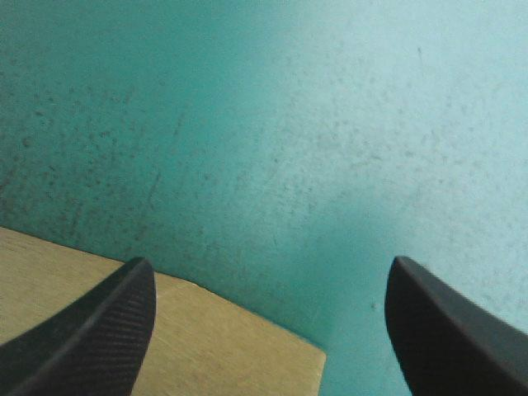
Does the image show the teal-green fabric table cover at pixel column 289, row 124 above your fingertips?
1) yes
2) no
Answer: 1
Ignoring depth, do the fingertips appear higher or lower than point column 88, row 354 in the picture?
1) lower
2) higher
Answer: 2
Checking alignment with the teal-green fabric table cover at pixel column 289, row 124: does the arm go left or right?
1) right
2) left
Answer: 1
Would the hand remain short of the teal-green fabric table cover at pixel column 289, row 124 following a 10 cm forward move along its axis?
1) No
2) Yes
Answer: 2
